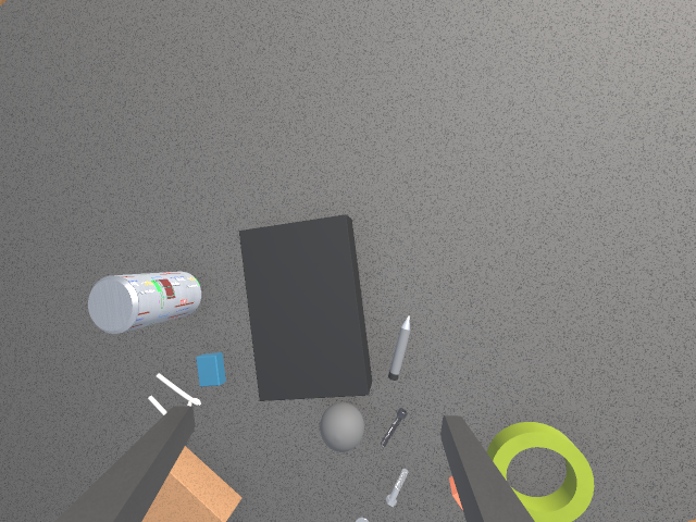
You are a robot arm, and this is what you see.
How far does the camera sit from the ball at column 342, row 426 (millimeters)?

Estimated at 388 mm.

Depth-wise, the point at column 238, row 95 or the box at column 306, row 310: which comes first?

The box at column 306, row 310 is nearer.

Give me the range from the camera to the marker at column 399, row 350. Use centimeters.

Somewhere near 41.5 cm.

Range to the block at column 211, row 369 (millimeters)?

That's 455 mm.

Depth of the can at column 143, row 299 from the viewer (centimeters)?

About 36.7 cm from the camera.

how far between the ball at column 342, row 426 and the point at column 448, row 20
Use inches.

20.7 in or so.

